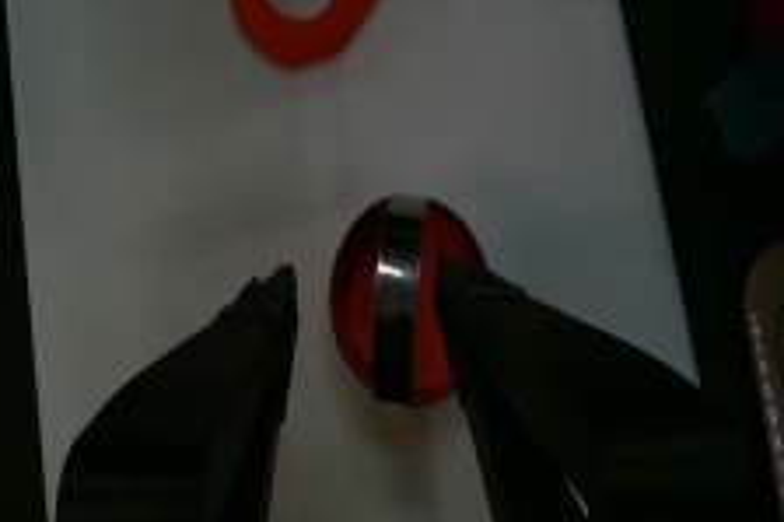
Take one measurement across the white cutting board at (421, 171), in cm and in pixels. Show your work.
Physical size: about 27.7 cm
Edges: (26, 203), (647, 153)
Apparent size = sqrt((647 - 26)^2 + (203 - 153)^2) = 623 px
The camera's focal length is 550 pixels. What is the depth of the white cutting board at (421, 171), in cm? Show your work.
Distance = focal length * physical size / apparent size = 550 * 27.7 / 623 = 24.5 cm
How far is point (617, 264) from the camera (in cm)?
20.8
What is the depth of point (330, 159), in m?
0.236
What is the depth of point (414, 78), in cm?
23.2
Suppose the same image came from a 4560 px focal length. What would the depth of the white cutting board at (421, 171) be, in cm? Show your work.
Distance = focal length * physical size / apparent size = 4560 * 27.7 / 623 = 202.7 cm
